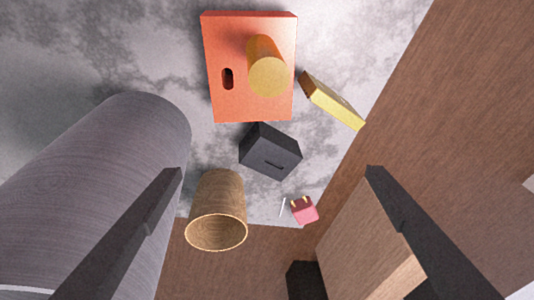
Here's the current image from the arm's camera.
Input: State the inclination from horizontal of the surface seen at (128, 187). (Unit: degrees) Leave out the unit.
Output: 89
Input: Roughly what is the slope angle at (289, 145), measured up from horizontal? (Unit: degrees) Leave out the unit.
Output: 90
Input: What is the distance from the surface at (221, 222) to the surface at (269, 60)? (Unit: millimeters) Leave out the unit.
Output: 252
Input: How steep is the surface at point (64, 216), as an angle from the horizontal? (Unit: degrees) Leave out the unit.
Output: 90
